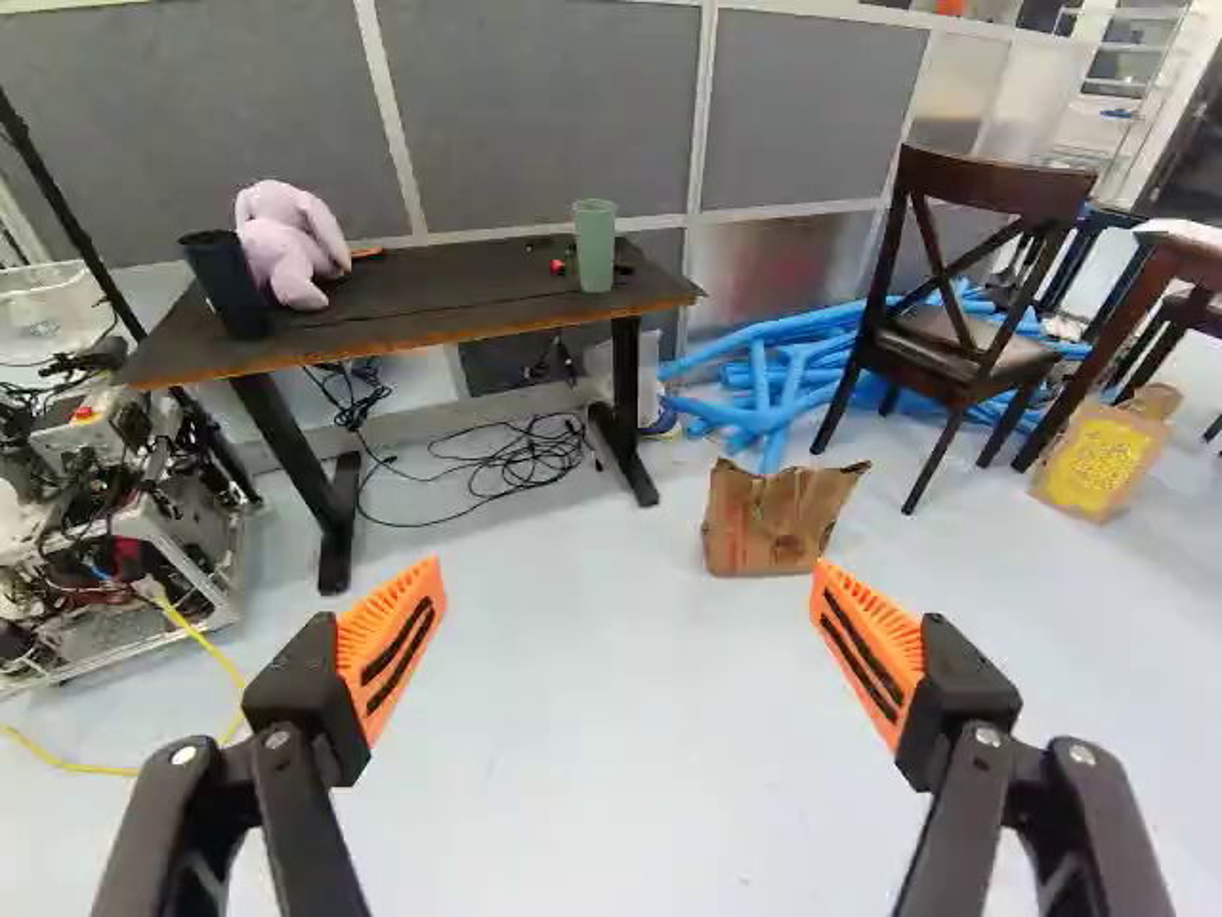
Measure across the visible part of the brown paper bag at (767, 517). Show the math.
Actual span ~ 34.0 cm
Opposite edges: (703, 517), (837, 519)
Span in the image = sqrt((837 - 703)**2 + (519 - 517)**2) = 134 px
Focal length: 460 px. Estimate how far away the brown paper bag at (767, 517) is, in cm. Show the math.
Depth = focal length * actual span / span in the image = 460 * 34.0 / 134 = 116.7 cm
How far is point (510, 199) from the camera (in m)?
1.29
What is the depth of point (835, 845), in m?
0.79
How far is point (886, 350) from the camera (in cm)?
130.3
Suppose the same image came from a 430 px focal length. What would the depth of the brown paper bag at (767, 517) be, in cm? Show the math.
Depth = focal length * actual span / span in the image = 430 * 34.0 / 134 = 109.1 cm
